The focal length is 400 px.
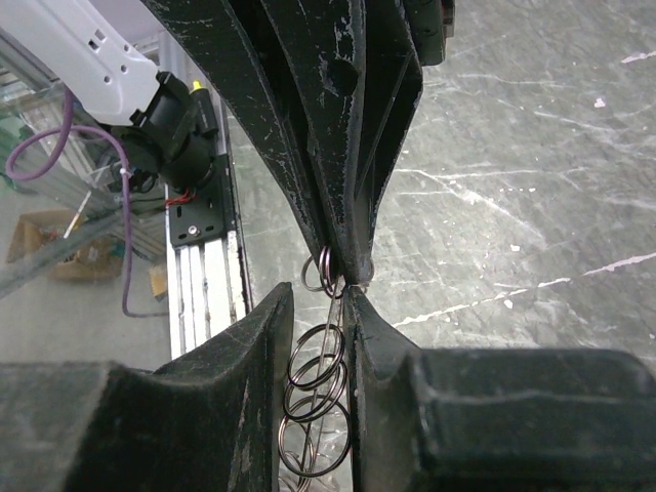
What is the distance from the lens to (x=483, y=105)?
0.479 metres

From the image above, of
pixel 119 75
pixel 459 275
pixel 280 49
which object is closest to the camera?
pixel 280 49

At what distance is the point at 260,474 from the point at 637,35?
2.016ft

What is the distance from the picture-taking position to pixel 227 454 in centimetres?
6.6

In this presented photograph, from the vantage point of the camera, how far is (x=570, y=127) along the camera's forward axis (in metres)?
0.447

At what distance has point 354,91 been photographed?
0.094 metres

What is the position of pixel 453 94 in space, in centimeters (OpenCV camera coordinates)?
(14.5, -18.2, 49.3)

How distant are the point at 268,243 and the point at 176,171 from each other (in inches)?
5.27

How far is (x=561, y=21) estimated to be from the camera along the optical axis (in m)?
0.503

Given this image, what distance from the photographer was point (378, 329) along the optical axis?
99mm

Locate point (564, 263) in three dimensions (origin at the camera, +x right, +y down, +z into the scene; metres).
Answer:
(0.225, 0.020, 0.394)

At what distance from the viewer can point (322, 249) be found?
13.8cm

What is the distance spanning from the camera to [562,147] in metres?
0.440

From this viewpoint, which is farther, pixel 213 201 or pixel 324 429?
pixel 213 201

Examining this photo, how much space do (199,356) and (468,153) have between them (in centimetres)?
43.6

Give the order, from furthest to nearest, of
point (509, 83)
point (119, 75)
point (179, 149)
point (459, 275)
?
point (509, 83) > point (179, 149) > point (459, 275) > point (119, 75)

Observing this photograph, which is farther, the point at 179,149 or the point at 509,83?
the point at 509,83

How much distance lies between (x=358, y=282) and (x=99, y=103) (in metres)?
0.329

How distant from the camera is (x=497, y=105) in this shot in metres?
0.475

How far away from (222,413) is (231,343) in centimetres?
2.7

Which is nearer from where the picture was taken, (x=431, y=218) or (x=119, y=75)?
(x=119, y=75)

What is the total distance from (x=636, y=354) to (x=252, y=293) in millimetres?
373

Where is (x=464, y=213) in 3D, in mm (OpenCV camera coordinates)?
(139, -32, 433)
